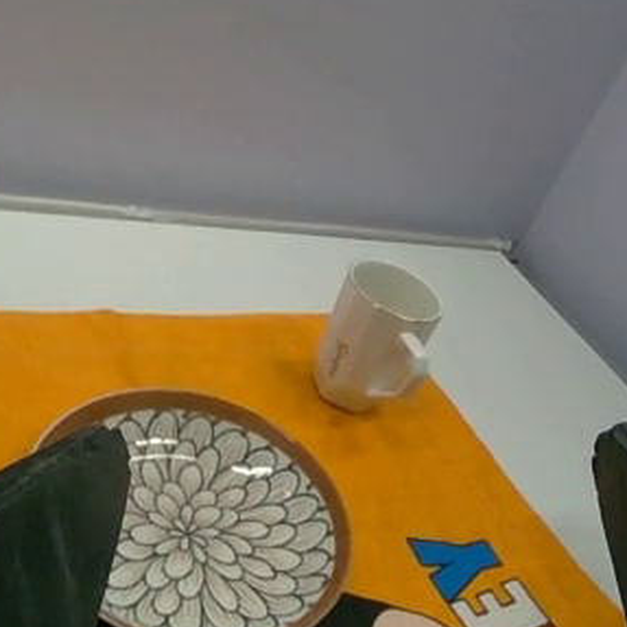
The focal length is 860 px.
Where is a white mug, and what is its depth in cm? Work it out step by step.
Position in the image: (372, 359)
Edge pixels: (357, 410), (404, 270)
Apparent size = √((404 - 357)² + (410 - 270)²) = 148 px
Physical size ≈ 12.5 cm
Depth = focal length × physical size / apparent size = 860 × 12.5 / 148 = 72.6 cm
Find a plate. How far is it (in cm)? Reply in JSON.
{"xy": [230, 564], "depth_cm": 53.6}
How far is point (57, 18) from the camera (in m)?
0.69
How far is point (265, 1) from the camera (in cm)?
77.2
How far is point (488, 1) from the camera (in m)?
0.90
